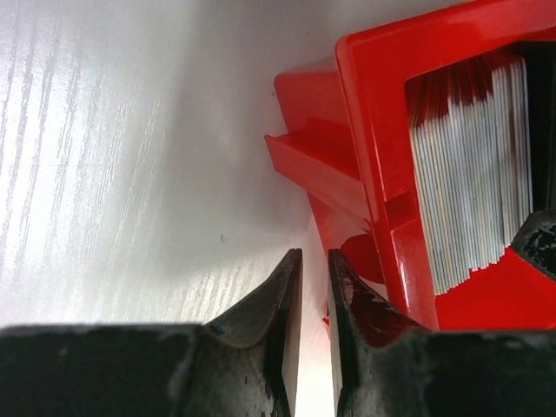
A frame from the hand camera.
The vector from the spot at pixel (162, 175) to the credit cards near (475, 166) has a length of 100mm.
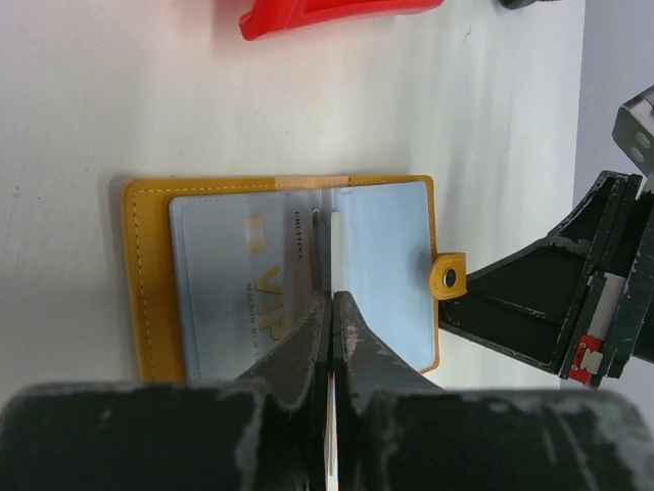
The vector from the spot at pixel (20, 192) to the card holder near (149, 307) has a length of 44mm.
